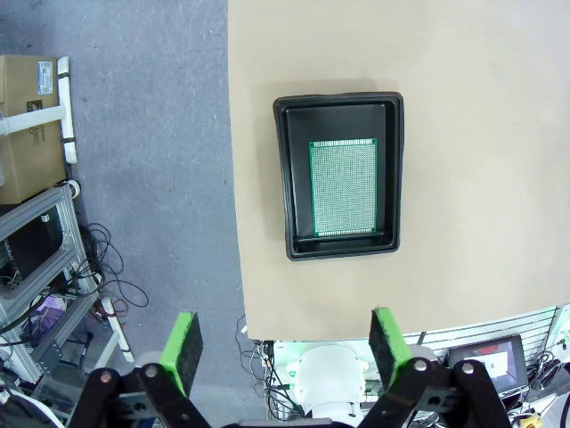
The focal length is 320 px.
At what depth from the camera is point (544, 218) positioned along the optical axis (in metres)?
0.394

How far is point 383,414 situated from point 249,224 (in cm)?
33.8

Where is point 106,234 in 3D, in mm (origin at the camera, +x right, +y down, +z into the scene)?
(-871, 81, 1399)

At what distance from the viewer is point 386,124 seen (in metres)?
0.347

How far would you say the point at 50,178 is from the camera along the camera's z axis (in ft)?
3.747

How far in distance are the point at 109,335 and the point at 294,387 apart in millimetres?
1568

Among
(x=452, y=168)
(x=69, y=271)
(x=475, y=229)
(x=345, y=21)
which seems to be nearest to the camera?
(x=345, y=21)

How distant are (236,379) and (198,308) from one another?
1.924 ft

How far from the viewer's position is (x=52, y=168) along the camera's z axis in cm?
114.5

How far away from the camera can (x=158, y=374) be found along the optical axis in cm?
9.5

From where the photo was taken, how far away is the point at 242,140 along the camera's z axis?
1.186 ft

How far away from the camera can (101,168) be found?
126.6 centimetres

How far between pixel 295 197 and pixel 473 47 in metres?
0.296

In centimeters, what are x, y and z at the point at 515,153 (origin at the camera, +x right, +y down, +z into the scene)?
(31.8, -8.8, 35.8)

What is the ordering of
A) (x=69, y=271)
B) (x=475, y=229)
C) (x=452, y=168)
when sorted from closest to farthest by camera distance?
(x=452, y=168)
(x=475, y=229)
(x=69, y=271)

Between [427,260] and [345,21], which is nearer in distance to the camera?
[345,21]

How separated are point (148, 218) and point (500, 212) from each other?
1.335 meters

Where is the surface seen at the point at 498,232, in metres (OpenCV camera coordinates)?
(0.317, 0.022, 0.404)

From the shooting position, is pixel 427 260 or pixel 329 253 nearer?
pixel 329 253

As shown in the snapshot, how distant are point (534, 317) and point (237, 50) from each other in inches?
36.51

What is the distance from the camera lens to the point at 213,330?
5.251 feet

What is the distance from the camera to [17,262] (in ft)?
3.811

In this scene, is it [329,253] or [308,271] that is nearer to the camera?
[329,253]
